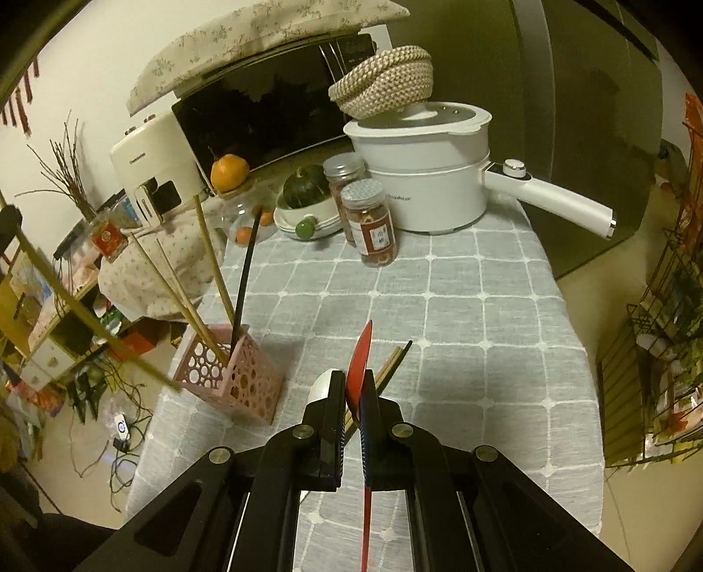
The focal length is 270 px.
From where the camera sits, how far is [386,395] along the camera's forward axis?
0.270 metres

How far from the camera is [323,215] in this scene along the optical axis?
42.5 centimetres

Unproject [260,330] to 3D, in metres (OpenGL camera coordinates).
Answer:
(-0.133, -0.030, -0.372)

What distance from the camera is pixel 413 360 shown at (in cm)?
28.8

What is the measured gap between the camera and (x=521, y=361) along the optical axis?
0.247m

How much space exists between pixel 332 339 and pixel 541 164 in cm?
48.1

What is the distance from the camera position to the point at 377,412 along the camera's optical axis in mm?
84

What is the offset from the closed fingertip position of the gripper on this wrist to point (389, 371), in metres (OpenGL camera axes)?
(0.038, -0.030, -0.155)

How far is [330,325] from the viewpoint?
0.347 metres

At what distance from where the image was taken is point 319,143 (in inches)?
20.16

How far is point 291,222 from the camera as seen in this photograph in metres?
0.444

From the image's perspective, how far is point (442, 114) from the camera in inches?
12.39

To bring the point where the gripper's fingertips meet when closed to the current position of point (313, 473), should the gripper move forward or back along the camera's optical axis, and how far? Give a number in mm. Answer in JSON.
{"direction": "back", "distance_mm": 66}

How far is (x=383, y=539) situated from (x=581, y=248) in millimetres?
854

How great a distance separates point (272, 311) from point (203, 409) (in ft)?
0.575

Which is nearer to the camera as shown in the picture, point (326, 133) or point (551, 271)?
point (551, 271)

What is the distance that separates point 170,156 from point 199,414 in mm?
591

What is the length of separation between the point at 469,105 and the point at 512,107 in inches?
4.59

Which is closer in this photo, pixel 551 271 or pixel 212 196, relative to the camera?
pixel 551 271

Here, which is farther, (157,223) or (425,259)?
(157,223)

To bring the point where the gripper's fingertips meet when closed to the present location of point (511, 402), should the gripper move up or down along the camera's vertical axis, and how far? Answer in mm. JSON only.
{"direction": "down", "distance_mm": 56}

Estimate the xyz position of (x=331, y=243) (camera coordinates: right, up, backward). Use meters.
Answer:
(-0.038, 0.114, -0.457)

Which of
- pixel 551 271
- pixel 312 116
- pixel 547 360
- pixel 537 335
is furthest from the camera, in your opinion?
pixel 312 116

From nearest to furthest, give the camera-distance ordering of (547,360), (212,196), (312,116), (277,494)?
(277,494)
(547,360)
(312,116)
(212,196)

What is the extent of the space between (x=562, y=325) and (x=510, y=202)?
0.273 meters

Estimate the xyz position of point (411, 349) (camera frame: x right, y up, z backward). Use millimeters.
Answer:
(65, -45, -297)

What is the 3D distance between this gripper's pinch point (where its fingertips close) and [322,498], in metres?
0.169
